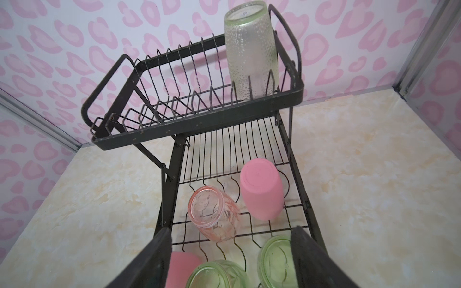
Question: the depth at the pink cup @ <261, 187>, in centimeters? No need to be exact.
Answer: Around 24 centimeters

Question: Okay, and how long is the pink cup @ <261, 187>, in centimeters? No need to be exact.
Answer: Around 11 centimeters

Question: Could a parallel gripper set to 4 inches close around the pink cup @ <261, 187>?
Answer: Yes

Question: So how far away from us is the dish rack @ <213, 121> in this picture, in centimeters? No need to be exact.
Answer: Around 18 centimeters

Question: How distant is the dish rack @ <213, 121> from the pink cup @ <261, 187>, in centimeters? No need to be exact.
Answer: Around 12 centimeters

